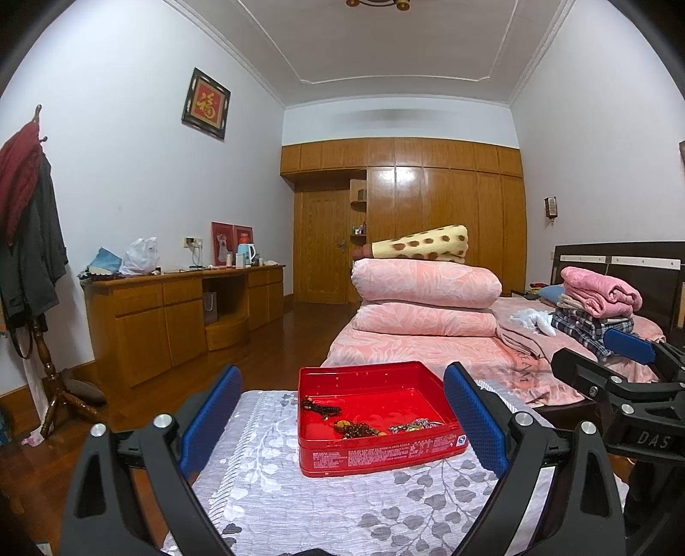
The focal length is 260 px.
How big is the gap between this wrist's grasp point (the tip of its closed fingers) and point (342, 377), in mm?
395

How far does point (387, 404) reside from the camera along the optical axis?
0.472 meters

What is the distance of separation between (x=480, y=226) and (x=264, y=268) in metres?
2.770

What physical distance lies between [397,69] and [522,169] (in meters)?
2.229

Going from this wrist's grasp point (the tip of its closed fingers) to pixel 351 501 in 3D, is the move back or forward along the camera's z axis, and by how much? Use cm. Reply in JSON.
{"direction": "forward", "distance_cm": 10.8}

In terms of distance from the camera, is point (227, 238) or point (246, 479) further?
point (227, 238)

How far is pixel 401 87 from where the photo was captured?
2882mm

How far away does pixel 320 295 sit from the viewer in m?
4.160

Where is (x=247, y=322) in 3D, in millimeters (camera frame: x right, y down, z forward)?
(-847, 278, 2212)

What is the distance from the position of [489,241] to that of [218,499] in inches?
145.58

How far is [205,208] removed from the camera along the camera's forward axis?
2215mm

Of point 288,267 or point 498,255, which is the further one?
point 288,267

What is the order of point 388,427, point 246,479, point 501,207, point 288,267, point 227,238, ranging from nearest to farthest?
point 246,479, point 388,427, point 227,238, point 501,207, point 288,267

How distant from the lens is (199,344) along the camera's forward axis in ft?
5.454

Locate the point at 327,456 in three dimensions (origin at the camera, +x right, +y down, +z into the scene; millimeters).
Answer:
(-19, 202, 276)

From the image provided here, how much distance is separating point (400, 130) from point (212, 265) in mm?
3053

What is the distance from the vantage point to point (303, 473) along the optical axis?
0.924 feet

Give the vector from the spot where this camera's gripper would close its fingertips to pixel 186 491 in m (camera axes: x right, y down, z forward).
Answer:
(-0.039, 0.015, -0.089)

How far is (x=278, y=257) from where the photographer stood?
3.753 m

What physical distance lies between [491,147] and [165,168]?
13.000ft

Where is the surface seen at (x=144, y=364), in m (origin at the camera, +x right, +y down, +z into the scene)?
(-1.163, 0.427, 1.173)

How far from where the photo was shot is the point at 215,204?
2.354m

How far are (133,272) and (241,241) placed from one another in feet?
5.577

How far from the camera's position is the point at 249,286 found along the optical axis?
2.301 metres

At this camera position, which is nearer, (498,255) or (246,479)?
(246,479)

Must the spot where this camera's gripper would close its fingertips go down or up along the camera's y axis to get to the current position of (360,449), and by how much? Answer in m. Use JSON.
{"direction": "down", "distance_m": 0.159}

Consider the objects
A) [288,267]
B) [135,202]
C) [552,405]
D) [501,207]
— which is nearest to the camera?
[552,405]
